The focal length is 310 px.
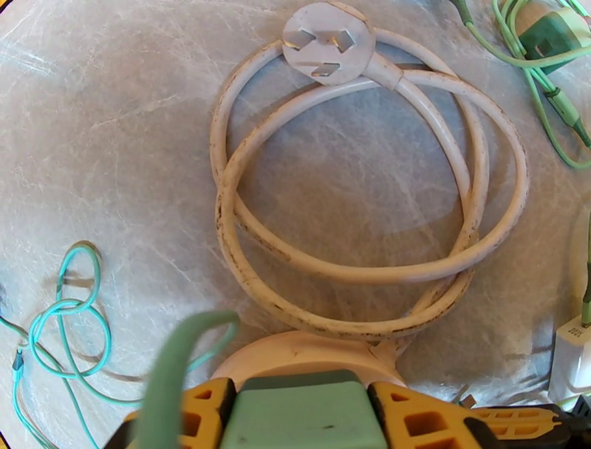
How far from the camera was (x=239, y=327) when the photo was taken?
138 mm

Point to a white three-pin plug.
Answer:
(325, 40)

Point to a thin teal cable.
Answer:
(74,317)

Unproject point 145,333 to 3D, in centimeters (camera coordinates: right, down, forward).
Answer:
(-8.1, 5.1, 14.2)

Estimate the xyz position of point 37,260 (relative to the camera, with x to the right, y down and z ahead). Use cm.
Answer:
(-17.2, 1.6, 14.5)

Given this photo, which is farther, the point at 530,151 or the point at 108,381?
the point at 108,381

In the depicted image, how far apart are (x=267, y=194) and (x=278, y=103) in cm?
4.1

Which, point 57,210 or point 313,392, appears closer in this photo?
point 313,392

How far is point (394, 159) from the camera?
127 mm

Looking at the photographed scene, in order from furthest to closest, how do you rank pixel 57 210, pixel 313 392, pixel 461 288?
pixel 57 210
pixel 461 288
pixel 313 392

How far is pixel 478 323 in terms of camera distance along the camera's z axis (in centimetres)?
13.1

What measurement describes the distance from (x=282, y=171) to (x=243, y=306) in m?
0.062

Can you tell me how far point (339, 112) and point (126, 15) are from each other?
0.488ft

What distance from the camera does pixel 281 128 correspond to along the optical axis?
5.08 inches

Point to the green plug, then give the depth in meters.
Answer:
(303, 424), 0.064 meters

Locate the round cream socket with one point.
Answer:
(310, 353)

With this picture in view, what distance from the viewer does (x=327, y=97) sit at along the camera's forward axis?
0.122 m

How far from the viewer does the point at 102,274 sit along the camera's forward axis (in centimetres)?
14.1

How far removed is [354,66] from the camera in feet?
0.357

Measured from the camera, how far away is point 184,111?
13.1cm

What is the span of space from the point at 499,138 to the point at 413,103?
51mm
